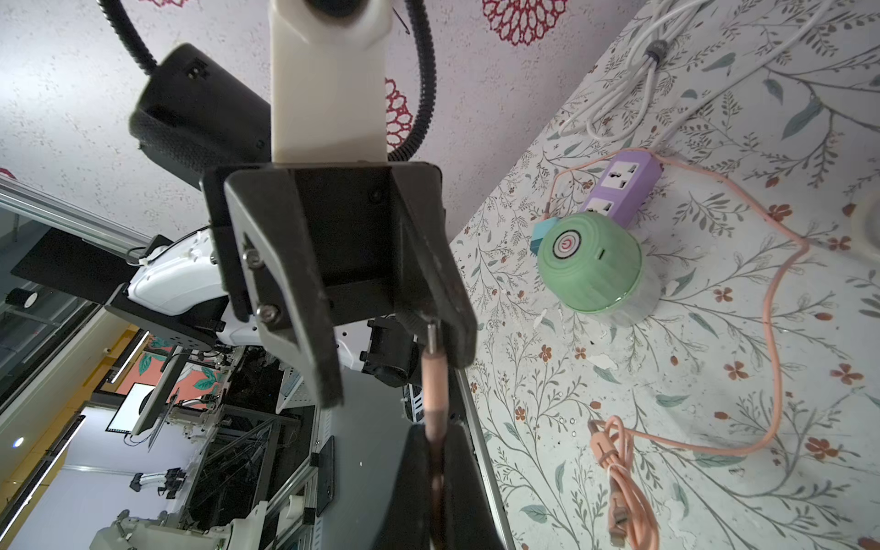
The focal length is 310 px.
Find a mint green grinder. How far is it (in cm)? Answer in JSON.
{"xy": [594, 268], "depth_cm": 27.0}
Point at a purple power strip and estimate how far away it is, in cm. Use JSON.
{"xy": [630, 176], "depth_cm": 36.6}
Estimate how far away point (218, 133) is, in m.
0.154
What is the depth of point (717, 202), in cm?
31.0
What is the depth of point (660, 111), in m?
0.405
